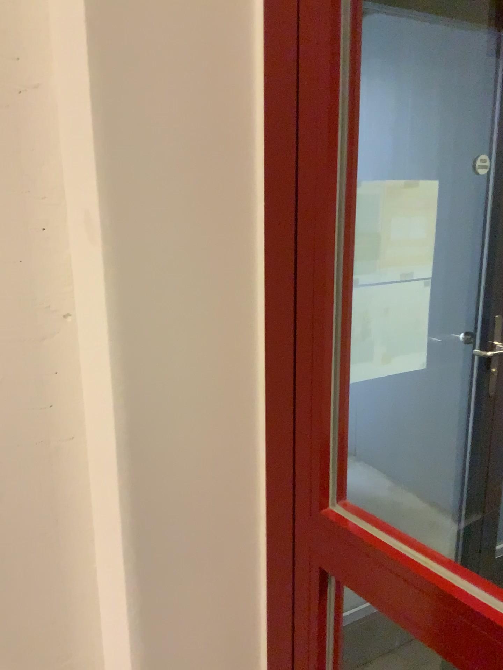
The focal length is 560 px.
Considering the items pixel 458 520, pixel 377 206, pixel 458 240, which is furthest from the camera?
pixel 458 520

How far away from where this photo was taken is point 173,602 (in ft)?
2.85

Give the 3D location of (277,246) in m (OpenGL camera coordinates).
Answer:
(0.04, 0.12, -0.82)

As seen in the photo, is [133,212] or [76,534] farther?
[76,534]

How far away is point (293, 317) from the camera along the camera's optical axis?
0.81 metres

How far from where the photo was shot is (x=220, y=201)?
794mm

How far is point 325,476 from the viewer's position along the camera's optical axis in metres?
0.83

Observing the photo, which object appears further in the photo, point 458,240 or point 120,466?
point 458,240

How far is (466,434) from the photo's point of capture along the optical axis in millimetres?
1941

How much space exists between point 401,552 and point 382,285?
109cm

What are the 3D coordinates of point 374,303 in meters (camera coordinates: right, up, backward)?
(0.38, 0.07, -1.71)

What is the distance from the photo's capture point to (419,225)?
1.73 m

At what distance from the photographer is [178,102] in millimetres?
727

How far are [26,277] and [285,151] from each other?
0.39m

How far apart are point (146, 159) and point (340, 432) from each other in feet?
1.57

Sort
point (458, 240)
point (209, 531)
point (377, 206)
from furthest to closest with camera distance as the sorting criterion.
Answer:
point (377, 206) > point (458, 240) > point (209, 531)

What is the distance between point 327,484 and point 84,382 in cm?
39

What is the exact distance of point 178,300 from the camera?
2.56 feet

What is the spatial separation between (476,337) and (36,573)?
3.68 feet

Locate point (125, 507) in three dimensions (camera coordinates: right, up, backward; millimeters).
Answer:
(-176, -254, -784)

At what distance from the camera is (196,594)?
0.90 meters

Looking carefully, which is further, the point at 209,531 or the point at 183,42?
the point at 209,531

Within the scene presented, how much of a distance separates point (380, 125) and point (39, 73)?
8.31 feet
